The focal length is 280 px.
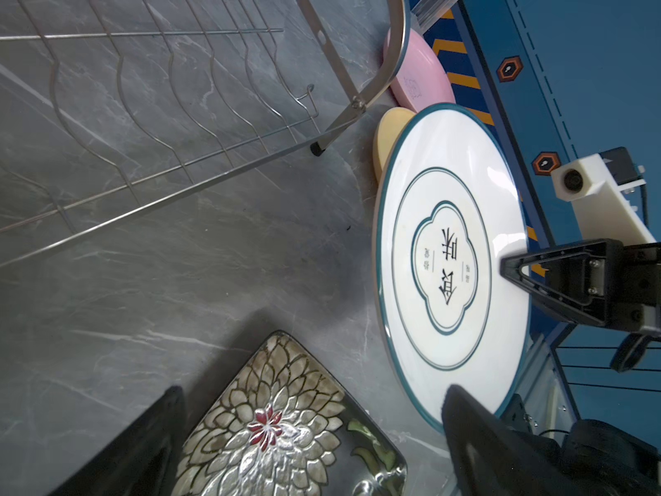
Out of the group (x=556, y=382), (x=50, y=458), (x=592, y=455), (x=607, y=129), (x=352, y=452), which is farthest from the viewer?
(x=556, y=382)

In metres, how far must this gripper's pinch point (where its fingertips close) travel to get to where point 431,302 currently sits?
0.11

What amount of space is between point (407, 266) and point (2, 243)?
23.4 cm

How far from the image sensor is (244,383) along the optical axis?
20.1cm

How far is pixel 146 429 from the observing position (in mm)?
70

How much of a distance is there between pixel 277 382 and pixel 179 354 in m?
0.08

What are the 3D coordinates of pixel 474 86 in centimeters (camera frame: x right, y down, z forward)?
(31.9, -33.7, 63.0)

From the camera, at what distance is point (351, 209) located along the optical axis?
341 mm

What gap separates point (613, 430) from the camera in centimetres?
34.2

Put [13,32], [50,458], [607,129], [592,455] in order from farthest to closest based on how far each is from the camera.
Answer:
[607,129] > [592,455] > [13,32] > [50,458]

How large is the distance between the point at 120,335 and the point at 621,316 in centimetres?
36.0

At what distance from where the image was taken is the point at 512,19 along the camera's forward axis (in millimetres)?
565

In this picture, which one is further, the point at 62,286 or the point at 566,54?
the point at 566,54

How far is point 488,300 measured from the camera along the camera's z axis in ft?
0.76

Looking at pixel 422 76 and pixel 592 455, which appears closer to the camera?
pixel 592 455

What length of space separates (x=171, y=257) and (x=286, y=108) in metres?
0.20

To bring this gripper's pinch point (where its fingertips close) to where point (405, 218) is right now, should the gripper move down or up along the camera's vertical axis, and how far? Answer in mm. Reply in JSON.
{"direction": "up", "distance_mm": 66}

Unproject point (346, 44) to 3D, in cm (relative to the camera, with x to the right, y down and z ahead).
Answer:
(2.4, -29.0, 42.2)

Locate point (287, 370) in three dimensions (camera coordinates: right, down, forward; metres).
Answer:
(-0.036, 0.093, 0.226)

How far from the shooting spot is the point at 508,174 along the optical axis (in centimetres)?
24.1

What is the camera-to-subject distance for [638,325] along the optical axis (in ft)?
0.69

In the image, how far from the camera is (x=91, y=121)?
19.1 centimetres

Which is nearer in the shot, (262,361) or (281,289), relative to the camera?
(262,361)

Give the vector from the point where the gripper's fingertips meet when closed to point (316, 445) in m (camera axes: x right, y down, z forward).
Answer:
(-0.007, 0.109, 0.146)

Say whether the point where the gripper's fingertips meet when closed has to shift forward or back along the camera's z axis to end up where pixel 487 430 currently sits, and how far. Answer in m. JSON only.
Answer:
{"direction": "back", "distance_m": 0.018}

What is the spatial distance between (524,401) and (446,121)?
0.52 metres

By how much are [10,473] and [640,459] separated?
0.53m
